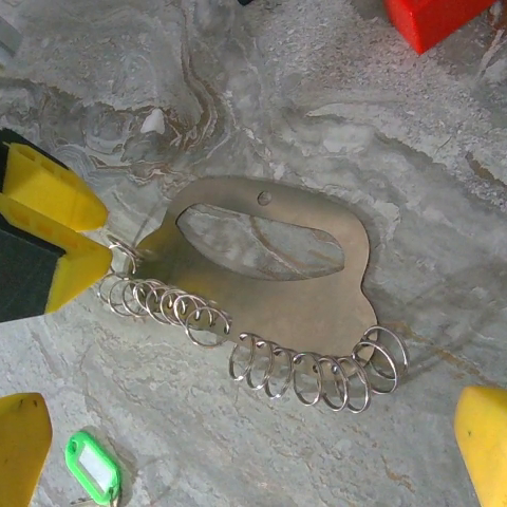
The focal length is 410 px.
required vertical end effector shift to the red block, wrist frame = Up by 3.4 inches
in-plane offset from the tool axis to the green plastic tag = Left by 3.6 inches, down by 5.4 inches
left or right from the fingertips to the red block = Right
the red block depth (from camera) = 6.8 inches
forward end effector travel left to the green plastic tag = 3.6 inches
